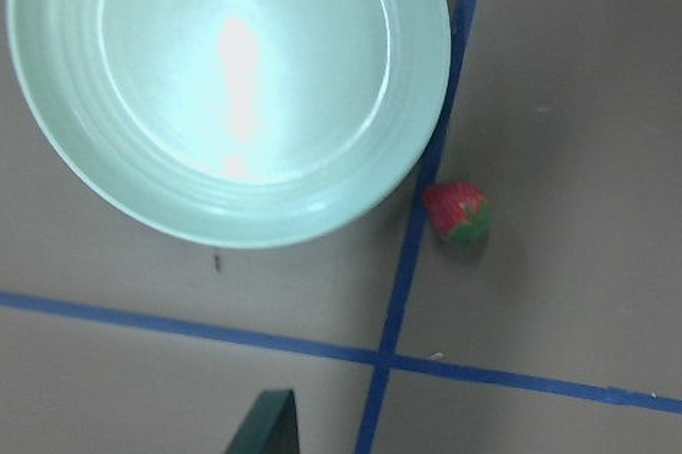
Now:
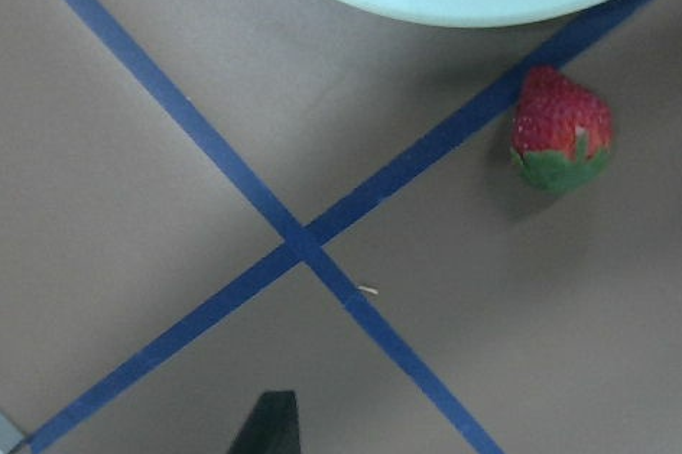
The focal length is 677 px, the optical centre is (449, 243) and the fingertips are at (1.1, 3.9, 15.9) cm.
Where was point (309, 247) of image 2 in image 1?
[389, 358]
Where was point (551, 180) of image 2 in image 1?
[469, 235]
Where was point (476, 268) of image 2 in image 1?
[479, 301]
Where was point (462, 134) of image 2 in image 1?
[416, 246]
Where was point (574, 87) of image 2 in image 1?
[445, 186]
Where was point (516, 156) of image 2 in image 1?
[446, 238]
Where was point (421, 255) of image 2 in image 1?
[446, 317]
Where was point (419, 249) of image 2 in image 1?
[443, 315]
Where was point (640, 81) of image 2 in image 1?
[475, 157]
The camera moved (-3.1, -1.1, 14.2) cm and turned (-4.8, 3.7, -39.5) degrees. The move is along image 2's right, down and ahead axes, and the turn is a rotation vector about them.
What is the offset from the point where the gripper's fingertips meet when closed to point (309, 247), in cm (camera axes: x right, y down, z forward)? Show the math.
In image 1: (389, 358)
Lens distortion: small
Corrected for the turn = (389, 358) rotated by (4.8, -3.7, 39.5) degrees = (308, 227)
Shift in y = 227 - 247 = -20 px
Pixels from centre = 227 - 243 = -16 px
Depth = (focal length · move down - pixels from centre · move ahead) / shift = (677 · (-1.1) - (-16) · 14.2) / (-20) = (-744.7 - (-227.2)) / (-20) = -517.5 / (-20) = 25.9 cm
Right of the camera = (x - centre x) · depth / focal length = (309 - 449) · 25.9 / 677 = -5.4 cm
Down from the camera = (y - centre y) · depth / focal length = (247 - 243) · 25.9 / 677 = 0.2 cm
Offset = (right, down, depth) - fingertips = (-5.4, 0.2, 25.9) - (1.1, 3.9, 15.9) = (-6.5, -3.7, 10.0) cm
If I closed now, would that point be between the fingertips? no
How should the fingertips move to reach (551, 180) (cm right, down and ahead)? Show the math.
In image 1: (469, 235)
Lens distortion: small
Corrected for the turn = (469, 235) rotated by (4.8, -3.7, 39.5) degrees = (448, 183)
Shift in x = 448 - 551 = -103 px
Pixels from centre = 448 - 449 = -1 px
Depth = (focal length · move right - pixels from centre · move ahead) / shift = (677 · (-3.1) - (-1) · 14.2) / (-103) = (-2098.7 - (-14.2)) / (-103) = -2084.5 / (-103) = 20.2 cm
Right of the camera = (x - centre x) · depth / focal length = (551 - 449) · 20.2 / 677 = 3.0 cm
Down from the camera = (y - centre y) · depth / focal length = (180 - 243) · 20.2 / 677 = -1.9 cm
Offset = (right, down, depth) - fingertips = (3.0, -1.9, 20.2) - (1.1, 3.9, 15.9) = (1.9, -5.8, 4.3) cm
If I closed now, would that point be between the fingertips? no
